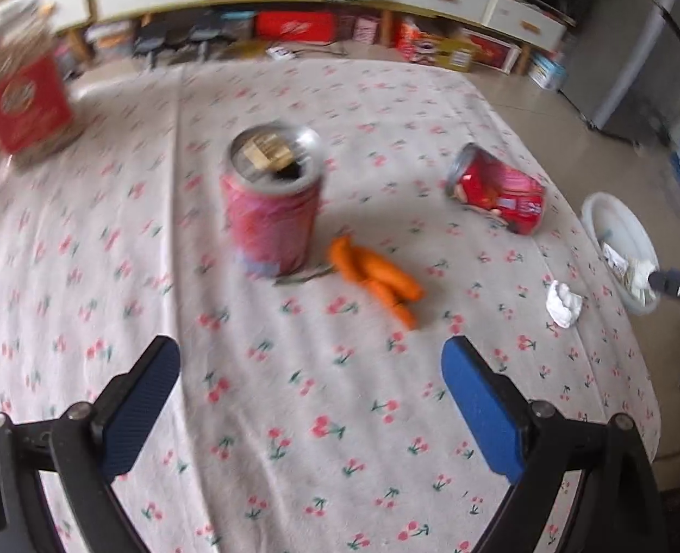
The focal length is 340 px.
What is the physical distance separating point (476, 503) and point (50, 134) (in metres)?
0.437

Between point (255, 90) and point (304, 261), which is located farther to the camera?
point (255, 90)

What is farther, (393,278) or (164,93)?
(164,93)

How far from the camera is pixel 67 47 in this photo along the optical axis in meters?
0.640

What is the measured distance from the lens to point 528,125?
1004 mm

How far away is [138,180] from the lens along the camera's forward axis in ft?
0.702

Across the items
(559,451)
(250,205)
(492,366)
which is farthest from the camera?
(492,366)

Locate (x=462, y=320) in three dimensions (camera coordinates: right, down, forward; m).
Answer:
(0.085, 0.031, 0.219)

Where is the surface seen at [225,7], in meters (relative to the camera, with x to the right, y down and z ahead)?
(-0.349, -0.859, 0.768)

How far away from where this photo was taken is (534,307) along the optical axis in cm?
23.6

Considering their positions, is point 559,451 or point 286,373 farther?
point 286,373

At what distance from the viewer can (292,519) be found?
144mm

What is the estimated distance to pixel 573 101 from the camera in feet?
4.014

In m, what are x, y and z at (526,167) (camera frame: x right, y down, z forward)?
(0.219, -0.119, 0.329)

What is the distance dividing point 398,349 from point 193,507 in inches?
5.93

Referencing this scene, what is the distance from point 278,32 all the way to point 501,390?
1.216m

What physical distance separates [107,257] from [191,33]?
3.105ft

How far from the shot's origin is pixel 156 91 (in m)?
0.262

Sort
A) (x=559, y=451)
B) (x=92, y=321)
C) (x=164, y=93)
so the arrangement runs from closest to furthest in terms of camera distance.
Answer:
(x=559, y=451) < (x=92, y=321) < (x=164, y=93)

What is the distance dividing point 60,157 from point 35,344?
0.176 metres

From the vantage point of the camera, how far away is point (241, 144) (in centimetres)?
14.5

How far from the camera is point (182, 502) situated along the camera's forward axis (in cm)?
13.3

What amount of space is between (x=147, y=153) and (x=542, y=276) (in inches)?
13.71
